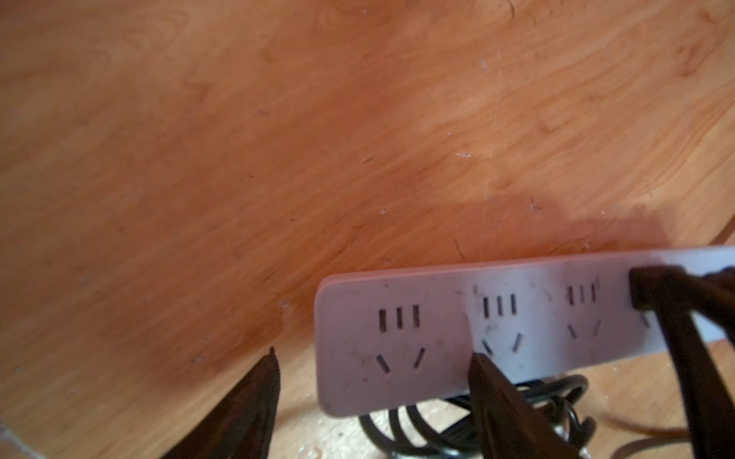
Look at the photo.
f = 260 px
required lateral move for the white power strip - Right
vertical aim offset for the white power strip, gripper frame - Up by 1 centimeter
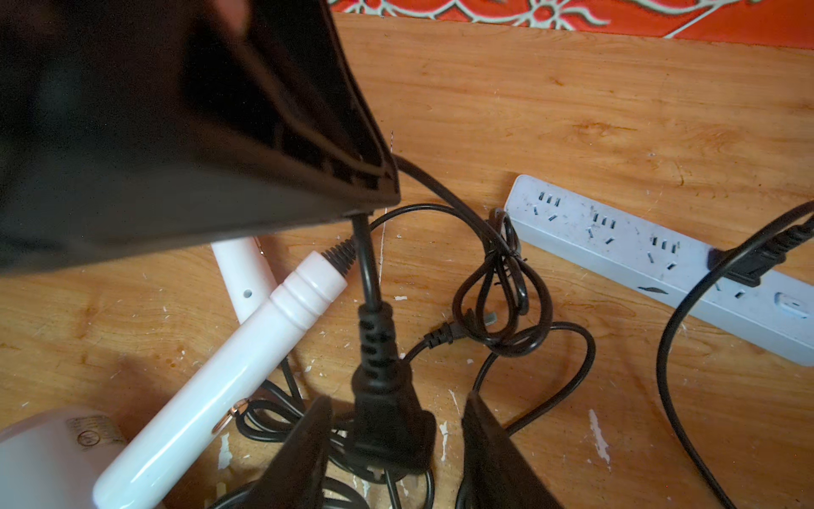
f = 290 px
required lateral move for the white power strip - Right
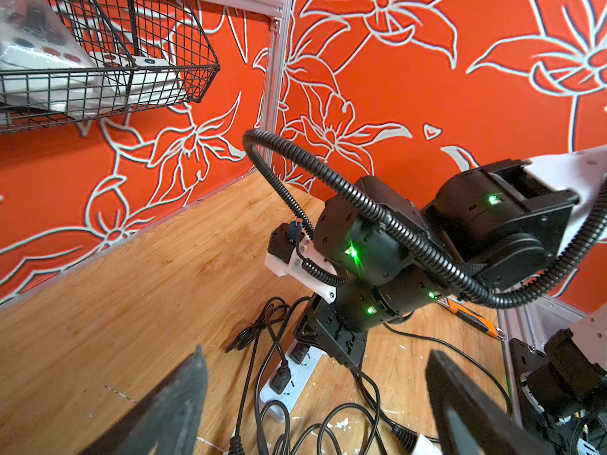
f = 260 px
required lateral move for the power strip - Left
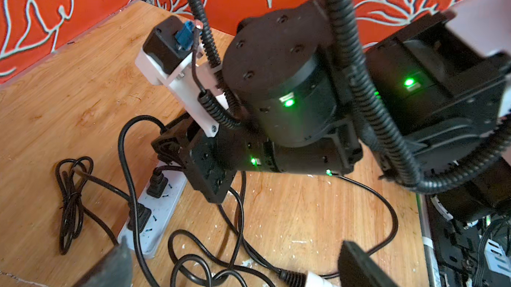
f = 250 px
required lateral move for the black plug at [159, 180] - Left
